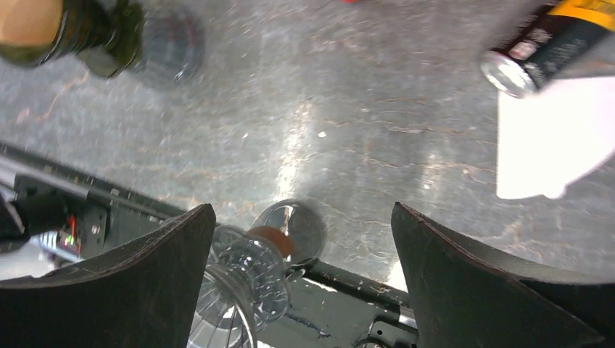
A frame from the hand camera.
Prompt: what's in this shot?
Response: A grey surface scattered with small pale bits, with a clear ribbed item near two black gripper fingers, green glassy objects at the upper left, and a dark and yellow cylinder by a flat white piece on the right.

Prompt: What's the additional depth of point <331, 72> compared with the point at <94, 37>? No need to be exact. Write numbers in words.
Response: Six centimetres.

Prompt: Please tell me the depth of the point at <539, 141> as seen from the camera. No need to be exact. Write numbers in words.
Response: Thirty centimetres.

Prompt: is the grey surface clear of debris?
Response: No, small pale bits are scattered all over it.

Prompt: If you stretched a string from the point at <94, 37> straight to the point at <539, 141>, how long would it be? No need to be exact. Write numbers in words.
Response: Forty-three centimetres.

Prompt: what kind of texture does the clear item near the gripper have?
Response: ribbed, with lengthwise lines

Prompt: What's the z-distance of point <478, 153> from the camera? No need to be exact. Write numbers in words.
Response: Thirty-two centimetres.

